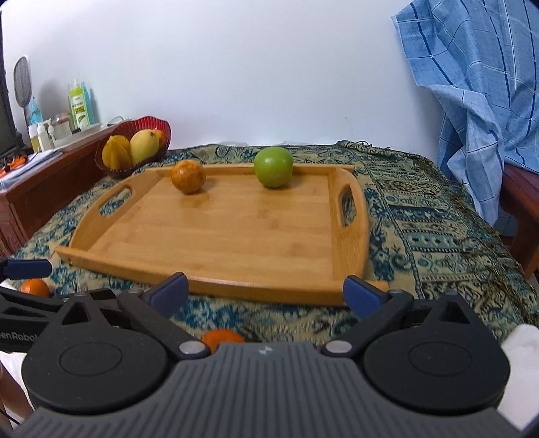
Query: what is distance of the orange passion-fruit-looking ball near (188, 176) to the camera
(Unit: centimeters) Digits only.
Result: 34.9
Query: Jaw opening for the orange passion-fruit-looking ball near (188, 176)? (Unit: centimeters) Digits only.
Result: 5.1
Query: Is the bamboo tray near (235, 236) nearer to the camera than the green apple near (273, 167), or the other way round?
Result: bamboo tray
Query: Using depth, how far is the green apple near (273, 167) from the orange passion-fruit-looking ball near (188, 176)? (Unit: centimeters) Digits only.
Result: 12.3
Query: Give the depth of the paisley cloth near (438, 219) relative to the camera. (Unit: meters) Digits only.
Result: 0.289
